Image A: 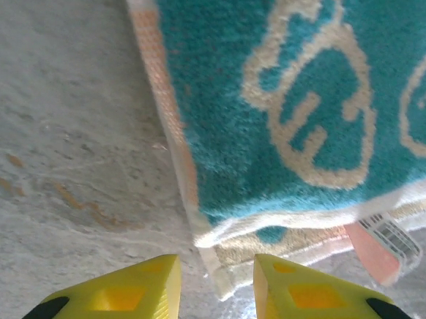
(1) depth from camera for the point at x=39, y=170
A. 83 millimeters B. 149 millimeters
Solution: A
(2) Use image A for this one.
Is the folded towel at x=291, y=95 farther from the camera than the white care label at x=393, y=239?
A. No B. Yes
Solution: A
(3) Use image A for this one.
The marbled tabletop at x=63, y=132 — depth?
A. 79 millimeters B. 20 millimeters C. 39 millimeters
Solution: A
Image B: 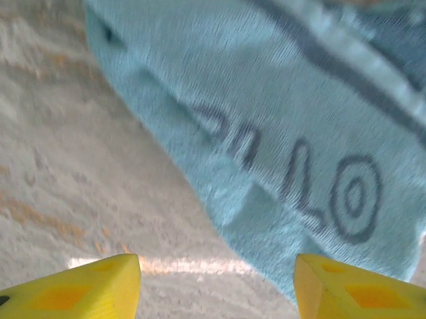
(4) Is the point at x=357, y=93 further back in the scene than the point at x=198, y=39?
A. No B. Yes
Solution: B
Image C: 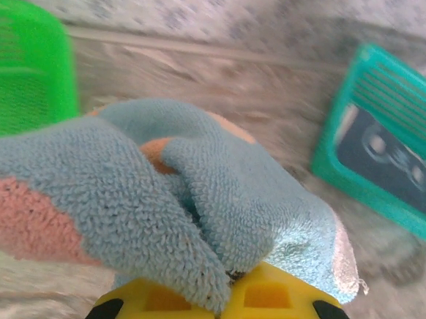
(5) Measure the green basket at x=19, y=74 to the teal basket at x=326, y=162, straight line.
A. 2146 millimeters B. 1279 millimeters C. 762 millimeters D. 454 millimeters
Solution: D
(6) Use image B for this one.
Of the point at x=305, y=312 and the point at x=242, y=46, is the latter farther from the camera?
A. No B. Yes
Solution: B
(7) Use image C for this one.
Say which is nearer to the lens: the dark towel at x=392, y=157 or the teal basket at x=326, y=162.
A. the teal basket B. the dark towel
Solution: A
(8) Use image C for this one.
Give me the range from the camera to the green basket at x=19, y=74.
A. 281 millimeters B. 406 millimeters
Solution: B
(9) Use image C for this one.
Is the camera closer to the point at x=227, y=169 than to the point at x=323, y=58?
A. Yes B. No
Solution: A
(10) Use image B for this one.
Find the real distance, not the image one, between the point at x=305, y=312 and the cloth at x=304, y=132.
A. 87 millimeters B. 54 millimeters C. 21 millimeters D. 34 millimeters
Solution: A
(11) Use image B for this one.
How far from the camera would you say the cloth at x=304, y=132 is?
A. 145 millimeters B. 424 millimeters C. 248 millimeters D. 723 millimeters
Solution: A
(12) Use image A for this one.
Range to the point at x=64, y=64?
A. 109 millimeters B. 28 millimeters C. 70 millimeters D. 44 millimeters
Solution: C
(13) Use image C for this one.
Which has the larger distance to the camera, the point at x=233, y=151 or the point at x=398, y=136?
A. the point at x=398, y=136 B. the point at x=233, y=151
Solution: A
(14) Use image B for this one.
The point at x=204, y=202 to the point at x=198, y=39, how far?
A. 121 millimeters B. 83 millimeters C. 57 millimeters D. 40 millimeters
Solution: B
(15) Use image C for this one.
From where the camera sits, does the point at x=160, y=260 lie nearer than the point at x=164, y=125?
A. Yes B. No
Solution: A
